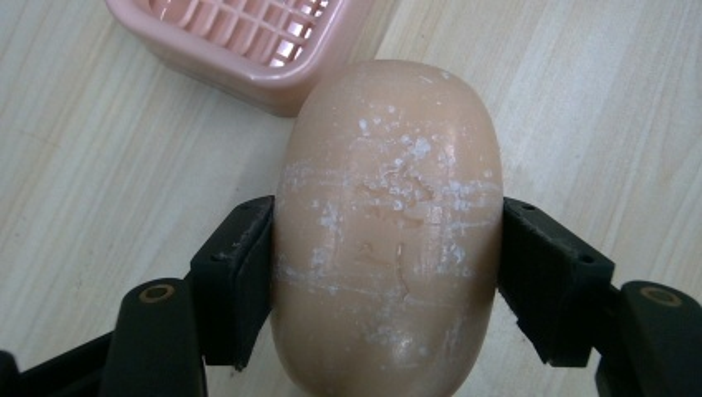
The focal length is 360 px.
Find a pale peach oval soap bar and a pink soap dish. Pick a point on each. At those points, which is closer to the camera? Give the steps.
Pale peach oval soap bar: at (388, 232), depth ≈ 7.4 cm
Pink soap dish: at (257, 45), depth ≈ 12.3 cm
Compare the depths: 7.4 < 12.3
Answer: pale peach oval soap bar
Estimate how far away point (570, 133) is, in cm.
15.6
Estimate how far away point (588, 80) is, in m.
0.157
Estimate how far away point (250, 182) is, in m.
0.154
